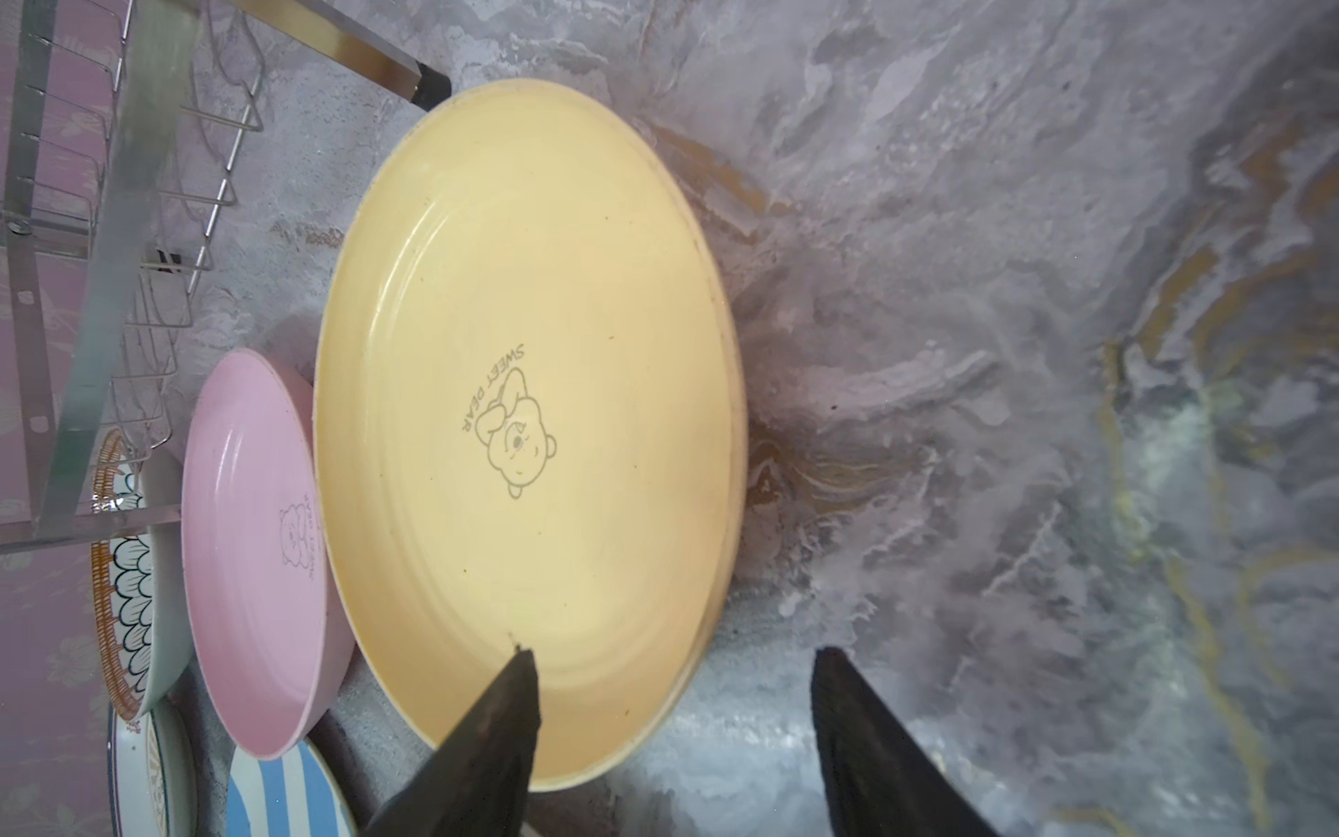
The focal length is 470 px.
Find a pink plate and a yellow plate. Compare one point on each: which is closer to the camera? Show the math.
Pink plate: at (262, 597), depth ≈ 29.9 cm
Yellow plate: at (532, 428), depth ≈ 17.0 cm
Compare the depths: 17.0 < 29.9
Answer: yellow plate
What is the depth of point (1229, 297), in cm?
8.2
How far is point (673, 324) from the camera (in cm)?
13.0
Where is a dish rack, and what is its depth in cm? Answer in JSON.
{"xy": [118, 190], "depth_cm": 16.5}
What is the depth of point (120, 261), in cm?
18.4
